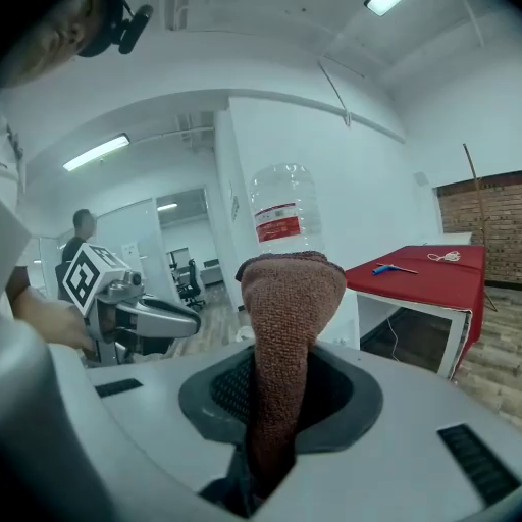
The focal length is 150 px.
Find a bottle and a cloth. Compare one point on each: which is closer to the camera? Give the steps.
Bottle: pixel (283, 191), depth: about 44.6 cm
Cloth: pixel (293, 294), depth: about 7.8 cm
Compare the depths: 7.8 < 44.6
Closer to the camera: cloth
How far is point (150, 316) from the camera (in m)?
0.138
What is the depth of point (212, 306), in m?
3.223
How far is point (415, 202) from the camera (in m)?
1.521
